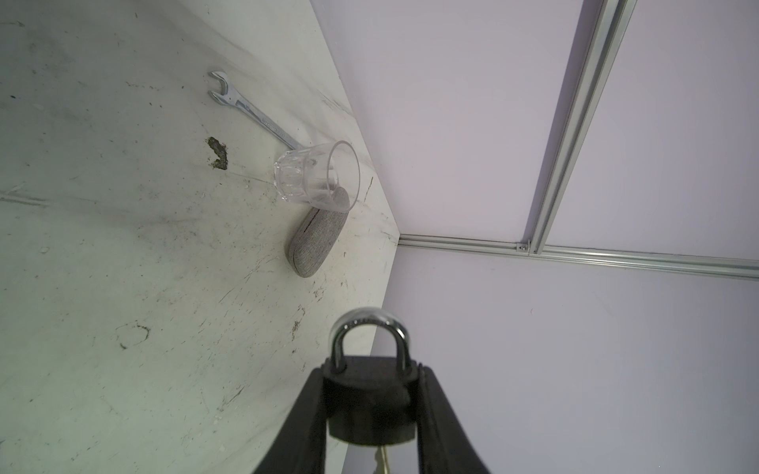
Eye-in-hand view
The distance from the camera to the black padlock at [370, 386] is 3.3 inches.
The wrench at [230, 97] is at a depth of 11.0 inches.
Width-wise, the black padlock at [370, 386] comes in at 1.2 inches.
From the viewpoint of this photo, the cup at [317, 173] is 12.2 inches away.
